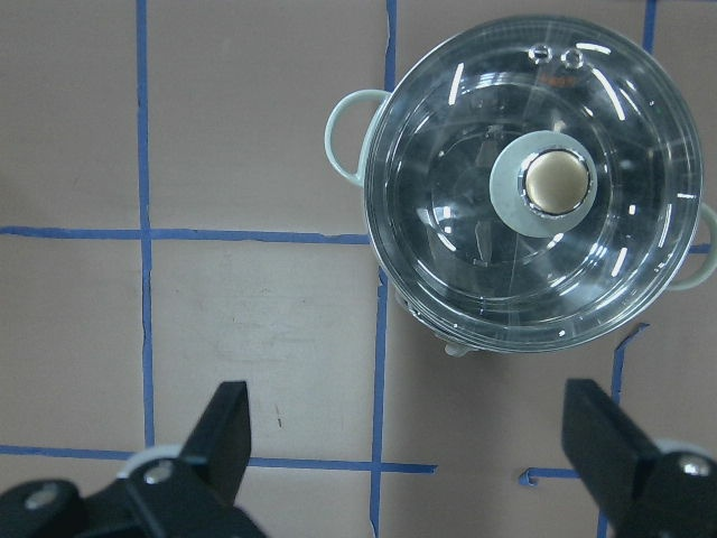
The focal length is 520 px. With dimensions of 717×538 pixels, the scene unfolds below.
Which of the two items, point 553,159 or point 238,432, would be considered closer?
point 238,432

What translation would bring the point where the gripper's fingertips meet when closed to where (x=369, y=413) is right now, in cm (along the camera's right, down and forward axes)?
(-1.0, 11.1, 38.0)

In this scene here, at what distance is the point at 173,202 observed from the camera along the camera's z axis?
51.8 cm

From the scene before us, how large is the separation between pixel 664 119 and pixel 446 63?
16.0 cm

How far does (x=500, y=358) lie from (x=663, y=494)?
44.8 cm

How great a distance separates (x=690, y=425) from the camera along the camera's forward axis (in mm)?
531

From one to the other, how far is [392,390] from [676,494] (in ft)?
1.487

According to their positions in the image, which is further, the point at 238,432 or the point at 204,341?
the point at 204,341

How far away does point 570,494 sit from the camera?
54.4 centimetres

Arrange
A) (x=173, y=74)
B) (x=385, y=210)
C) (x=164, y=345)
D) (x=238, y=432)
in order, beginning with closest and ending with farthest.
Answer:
1. (x=238, y=432)
2. (x=385, y=210)
3. (x=173, y=74)
4. (x=164, y=345)

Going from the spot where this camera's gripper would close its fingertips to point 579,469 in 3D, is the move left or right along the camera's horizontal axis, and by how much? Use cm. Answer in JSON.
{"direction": "right", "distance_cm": 4.3}

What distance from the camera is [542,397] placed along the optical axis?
532 millimetres

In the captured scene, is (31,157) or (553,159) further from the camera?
(31,157)

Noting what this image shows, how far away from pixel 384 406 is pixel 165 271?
261mm

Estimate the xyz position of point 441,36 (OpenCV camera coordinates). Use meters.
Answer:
(0.070, -0.217, 0.492)

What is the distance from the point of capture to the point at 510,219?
337 mm

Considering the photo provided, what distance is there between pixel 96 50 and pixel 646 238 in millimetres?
517

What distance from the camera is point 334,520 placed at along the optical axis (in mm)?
555

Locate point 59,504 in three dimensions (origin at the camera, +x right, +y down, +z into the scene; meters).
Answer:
(-0.054, 0.042, 0.091)

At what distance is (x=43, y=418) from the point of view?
0.550 meters

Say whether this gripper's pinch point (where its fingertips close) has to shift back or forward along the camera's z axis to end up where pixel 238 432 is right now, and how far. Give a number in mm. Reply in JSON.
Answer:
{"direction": "back", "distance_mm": 26}

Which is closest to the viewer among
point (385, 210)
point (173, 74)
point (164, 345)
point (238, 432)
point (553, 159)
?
point (238, 432)

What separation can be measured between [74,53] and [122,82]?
54 millimetres

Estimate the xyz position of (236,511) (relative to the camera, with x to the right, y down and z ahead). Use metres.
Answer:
(-0.020, 0.038, 0.082)

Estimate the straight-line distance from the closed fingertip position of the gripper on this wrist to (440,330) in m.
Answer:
0.237

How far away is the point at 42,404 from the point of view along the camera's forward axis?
0.548 metres

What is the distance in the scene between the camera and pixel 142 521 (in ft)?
0.287
